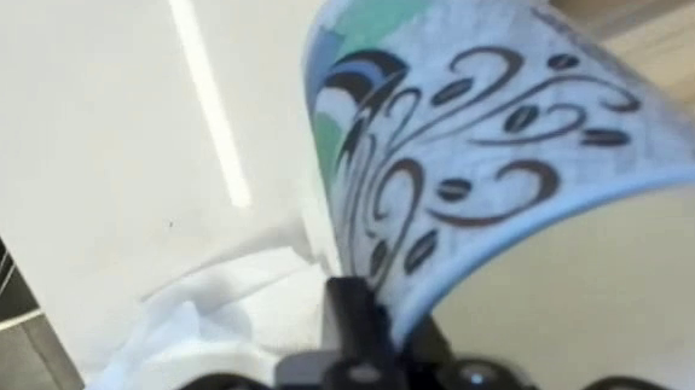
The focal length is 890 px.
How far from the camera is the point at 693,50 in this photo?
1.464 feet

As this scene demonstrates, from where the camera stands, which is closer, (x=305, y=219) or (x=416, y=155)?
(x=416, y=155)

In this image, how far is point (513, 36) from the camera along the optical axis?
0.18 m

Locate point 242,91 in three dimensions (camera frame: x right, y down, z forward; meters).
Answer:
(-0.048, -0.047, 0.401)

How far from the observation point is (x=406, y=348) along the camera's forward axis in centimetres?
14.6

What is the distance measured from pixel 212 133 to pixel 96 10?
0.08 meters

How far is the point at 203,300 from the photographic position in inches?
17.78

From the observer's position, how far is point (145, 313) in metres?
0.44

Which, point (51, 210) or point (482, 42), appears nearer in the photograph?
point (482, 42)

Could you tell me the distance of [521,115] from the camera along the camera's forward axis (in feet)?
0.50

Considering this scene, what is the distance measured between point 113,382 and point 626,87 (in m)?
0.33

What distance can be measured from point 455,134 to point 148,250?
29.8cm

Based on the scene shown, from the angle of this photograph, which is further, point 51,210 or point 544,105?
point 51,210

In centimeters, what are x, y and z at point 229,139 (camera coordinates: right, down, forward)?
(-5.6, -2.6, 41.3)

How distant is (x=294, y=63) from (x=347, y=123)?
0.22 meters

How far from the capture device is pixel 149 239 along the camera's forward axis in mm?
426

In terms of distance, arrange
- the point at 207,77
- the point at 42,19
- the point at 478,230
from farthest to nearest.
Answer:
the point at 207,77 → the point at 42,19 → the point at 478,230

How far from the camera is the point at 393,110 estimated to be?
175 mm

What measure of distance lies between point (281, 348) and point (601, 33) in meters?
0.22

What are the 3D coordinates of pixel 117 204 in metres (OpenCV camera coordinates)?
(-0.108, 0.004, 0.408)

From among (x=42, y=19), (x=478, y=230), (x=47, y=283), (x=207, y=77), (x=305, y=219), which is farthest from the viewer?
(x=305, y=219)

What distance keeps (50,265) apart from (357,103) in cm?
27.3

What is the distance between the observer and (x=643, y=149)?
0.14 m
